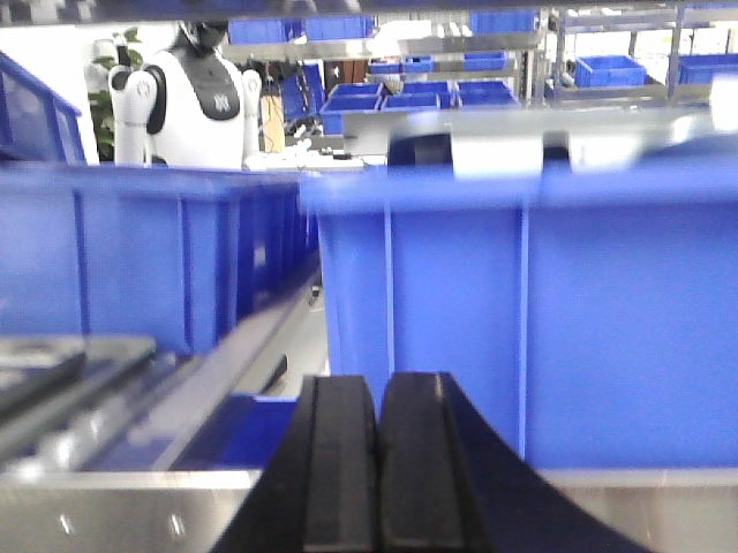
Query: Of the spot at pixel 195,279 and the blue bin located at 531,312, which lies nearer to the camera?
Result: blue bin located at 531,312
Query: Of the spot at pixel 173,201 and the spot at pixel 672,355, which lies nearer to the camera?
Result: spot at pixel 672,355
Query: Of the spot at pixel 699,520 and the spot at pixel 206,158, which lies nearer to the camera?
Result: spot at pixel 699,520
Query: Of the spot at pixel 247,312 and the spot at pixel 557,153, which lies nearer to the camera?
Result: spot at pixel 557,153
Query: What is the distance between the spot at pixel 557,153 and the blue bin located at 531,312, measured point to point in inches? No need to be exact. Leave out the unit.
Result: 3
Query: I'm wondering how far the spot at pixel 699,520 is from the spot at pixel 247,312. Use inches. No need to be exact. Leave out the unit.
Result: 17
